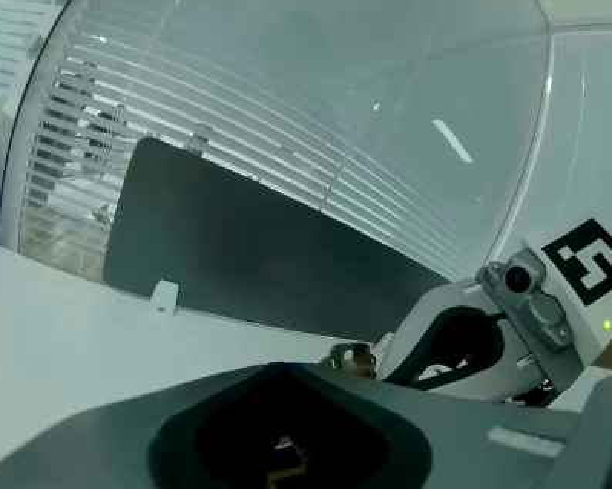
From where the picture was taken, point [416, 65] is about forty-one centimetres away.
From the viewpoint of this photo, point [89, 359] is nineteen centimetres away.
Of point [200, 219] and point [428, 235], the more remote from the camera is point [428, 235].
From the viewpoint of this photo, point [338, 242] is forty-two centimetres away.
